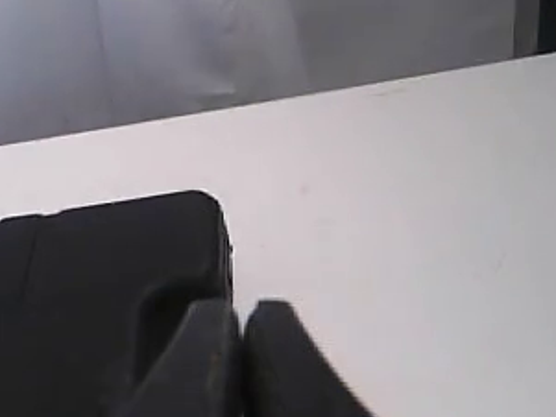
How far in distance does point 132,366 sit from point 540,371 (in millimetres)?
219

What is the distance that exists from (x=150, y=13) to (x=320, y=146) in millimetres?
238

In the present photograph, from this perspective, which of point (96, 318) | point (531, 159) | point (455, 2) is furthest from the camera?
point (455, 2)

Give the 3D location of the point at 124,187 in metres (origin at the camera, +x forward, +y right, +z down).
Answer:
(0.673, -0.114, -0.016)

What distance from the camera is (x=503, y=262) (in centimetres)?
57.1

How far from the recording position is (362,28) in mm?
909

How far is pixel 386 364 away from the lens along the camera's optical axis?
0.521 metres

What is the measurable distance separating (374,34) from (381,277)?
1.347 ft

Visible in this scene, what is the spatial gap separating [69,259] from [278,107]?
25.5cm

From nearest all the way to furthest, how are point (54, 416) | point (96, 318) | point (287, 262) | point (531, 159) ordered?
point (54, 416), point (96, 318), point (287, 262), point (531, 159)

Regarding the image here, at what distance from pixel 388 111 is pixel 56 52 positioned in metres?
0.327

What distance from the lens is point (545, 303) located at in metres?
0.543

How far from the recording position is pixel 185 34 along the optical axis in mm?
829

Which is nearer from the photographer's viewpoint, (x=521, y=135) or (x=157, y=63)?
(x=521, y=135)

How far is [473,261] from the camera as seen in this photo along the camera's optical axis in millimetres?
575

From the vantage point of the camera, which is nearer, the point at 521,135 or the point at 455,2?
the point at 521,135

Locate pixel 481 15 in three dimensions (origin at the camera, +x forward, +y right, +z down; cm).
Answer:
(95.0, 21.0, -20.0)

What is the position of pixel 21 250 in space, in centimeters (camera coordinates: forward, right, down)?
(54.6, -15.6, 2.5)

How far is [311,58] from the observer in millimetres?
904

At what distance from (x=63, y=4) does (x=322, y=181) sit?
1.056 ft

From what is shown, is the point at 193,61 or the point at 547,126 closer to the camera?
the point at 547,126

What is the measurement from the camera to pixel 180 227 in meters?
0.545

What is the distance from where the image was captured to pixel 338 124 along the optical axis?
0.700m
